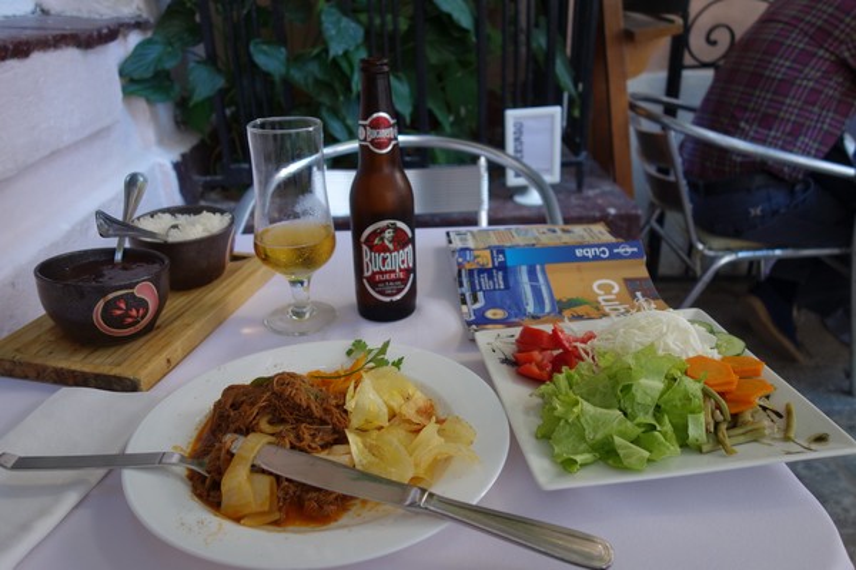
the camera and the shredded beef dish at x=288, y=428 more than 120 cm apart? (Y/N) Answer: N
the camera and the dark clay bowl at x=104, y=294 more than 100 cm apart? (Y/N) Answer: N
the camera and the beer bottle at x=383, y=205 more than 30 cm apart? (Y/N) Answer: Y
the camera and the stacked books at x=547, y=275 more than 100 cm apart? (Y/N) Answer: N
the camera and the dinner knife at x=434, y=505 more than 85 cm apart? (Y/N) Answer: N
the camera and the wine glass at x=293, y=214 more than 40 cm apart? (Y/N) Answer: Y
